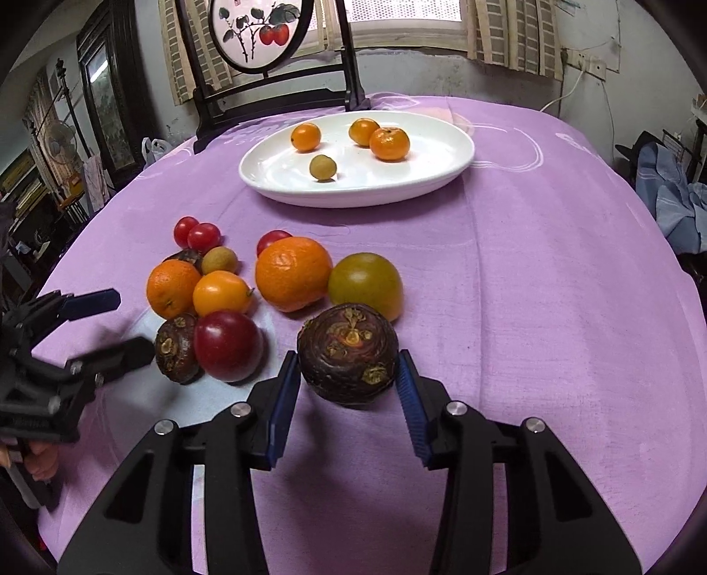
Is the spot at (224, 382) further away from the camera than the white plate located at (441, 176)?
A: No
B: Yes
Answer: A
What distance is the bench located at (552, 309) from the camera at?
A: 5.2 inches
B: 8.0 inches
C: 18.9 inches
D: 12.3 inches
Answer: A
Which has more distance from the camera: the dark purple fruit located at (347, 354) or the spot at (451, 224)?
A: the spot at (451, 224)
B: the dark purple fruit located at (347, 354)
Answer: A
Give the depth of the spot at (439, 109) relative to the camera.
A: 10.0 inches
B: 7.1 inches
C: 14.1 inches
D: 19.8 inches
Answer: C
